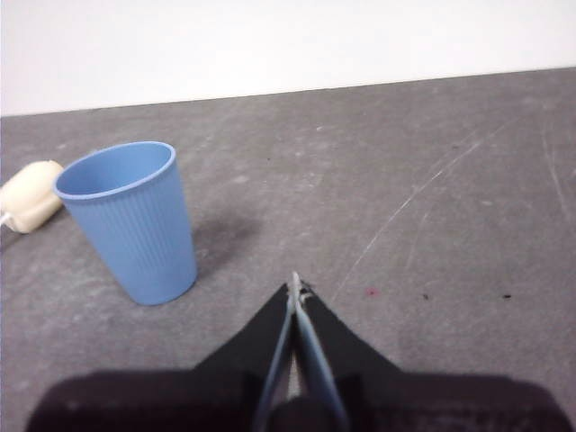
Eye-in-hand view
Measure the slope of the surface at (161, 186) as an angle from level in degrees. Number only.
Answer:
85
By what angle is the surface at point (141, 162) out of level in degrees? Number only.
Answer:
76
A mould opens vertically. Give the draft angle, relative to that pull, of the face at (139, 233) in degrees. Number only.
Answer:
7
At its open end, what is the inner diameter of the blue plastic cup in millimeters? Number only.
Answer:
77
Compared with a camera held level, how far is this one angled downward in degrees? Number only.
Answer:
33
